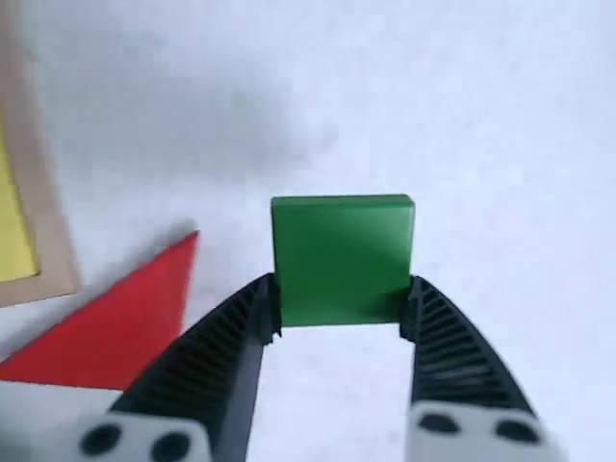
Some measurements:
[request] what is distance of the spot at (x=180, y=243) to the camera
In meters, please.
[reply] 0.165
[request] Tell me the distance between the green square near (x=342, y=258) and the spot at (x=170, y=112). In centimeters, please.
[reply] 9.0
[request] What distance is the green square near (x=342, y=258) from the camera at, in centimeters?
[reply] 12.0
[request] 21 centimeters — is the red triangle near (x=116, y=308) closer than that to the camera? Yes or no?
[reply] yes
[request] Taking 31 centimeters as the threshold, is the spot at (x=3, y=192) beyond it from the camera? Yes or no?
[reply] no
